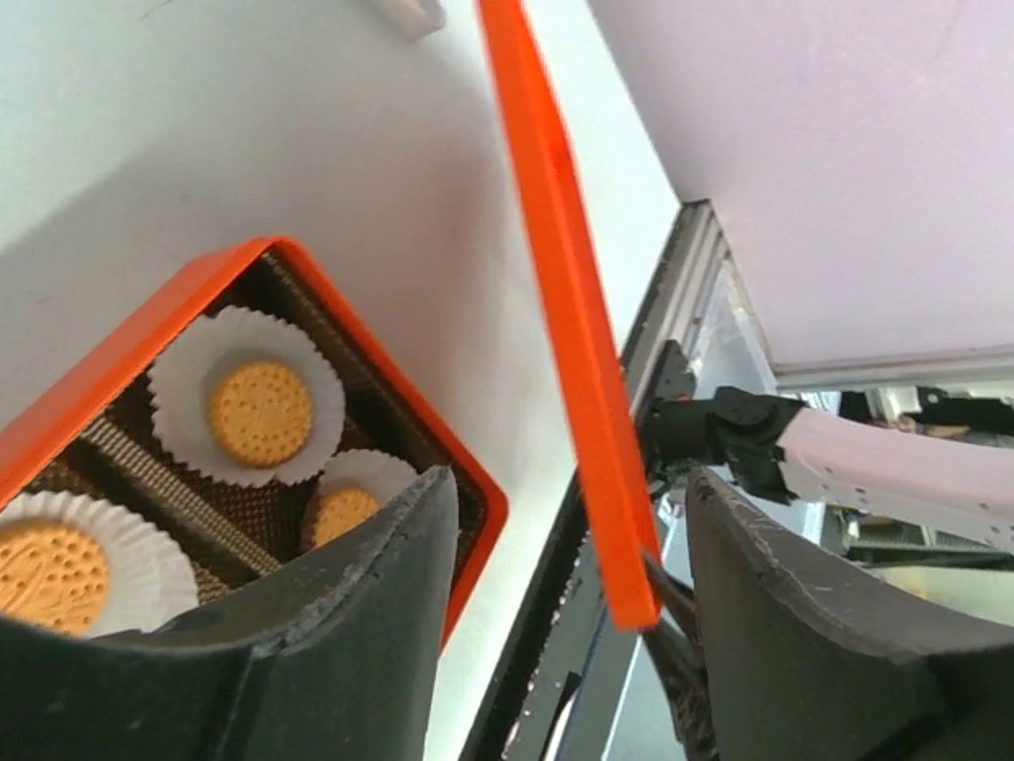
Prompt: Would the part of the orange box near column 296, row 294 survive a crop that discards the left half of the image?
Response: No

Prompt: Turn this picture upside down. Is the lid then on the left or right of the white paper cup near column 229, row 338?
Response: Left

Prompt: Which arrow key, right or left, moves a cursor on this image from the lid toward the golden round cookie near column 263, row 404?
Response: Left

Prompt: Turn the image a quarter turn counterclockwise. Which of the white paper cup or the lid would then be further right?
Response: The white paper cup

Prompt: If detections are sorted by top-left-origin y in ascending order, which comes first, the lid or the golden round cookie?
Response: The lid

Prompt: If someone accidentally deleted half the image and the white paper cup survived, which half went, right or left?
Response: Right

